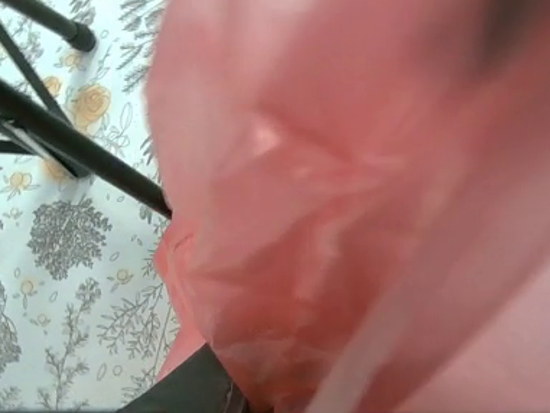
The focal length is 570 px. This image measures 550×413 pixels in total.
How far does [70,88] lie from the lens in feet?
1.381

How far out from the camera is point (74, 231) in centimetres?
38.9

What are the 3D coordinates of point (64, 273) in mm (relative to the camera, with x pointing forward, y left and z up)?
(382, 144, -46)

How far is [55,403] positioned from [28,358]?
0.037 m

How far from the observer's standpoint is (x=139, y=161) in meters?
0.393

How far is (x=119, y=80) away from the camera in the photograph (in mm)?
414

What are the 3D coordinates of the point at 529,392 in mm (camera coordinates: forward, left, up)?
(186, -85, -62)

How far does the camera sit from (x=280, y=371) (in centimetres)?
9.4

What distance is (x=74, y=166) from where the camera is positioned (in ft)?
1.249

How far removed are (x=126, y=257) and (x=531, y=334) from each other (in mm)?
264

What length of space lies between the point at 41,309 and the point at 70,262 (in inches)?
1.49

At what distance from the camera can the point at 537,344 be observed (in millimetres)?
189

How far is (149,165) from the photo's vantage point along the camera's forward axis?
0.392 meters

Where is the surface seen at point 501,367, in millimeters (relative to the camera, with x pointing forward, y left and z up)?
(188, -76, -54)

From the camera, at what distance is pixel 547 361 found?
0.614 feet

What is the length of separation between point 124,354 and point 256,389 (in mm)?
296
